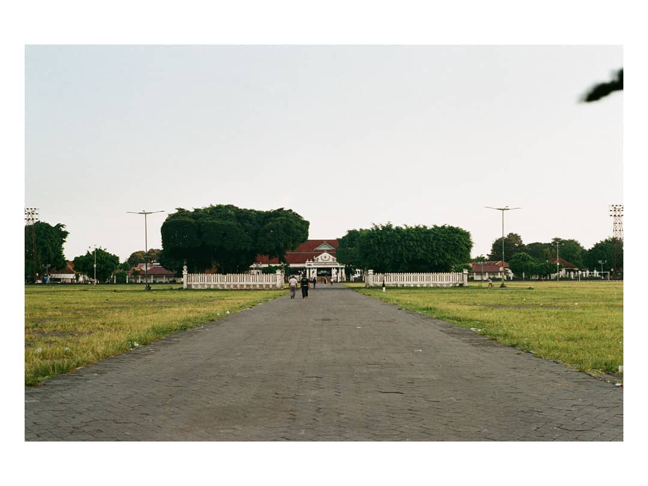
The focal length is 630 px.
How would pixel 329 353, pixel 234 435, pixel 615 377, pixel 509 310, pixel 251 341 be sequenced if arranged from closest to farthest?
pixel 234 435 → pixel 615 377 → pixel 329 353 → pixel 251 341 → pixel 509 310

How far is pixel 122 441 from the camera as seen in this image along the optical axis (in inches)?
202

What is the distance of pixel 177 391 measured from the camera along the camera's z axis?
730cm

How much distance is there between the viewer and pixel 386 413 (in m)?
6.10

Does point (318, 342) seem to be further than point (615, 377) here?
Yes

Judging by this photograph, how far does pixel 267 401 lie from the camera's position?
6.66 m

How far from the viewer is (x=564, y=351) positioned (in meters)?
10.6

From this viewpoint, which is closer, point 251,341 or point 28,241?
point 251,341

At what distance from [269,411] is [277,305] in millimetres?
21059

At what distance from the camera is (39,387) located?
25.0 feet

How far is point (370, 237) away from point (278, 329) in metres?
46.7

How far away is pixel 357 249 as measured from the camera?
2477 inches

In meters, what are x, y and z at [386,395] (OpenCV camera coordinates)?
(0.70, 1.71, 7.05)

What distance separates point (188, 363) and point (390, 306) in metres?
17.7

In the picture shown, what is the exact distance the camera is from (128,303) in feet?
95.6

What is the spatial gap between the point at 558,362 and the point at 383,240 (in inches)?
2033

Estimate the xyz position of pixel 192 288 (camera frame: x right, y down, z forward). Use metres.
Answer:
(-11.84, 4.09, 56.66)

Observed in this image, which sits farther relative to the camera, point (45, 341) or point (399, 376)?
point (45, 341)

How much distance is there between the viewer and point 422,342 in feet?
41.3

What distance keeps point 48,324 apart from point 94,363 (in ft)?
27.0

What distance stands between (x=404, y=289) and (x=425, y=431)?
48.0 m

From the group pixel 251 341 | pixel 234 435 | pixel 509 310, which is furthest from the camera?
pixel 509 310

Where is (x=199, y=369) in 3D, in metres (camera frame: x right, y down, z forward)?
(-1.79, 1.82, 9.05)
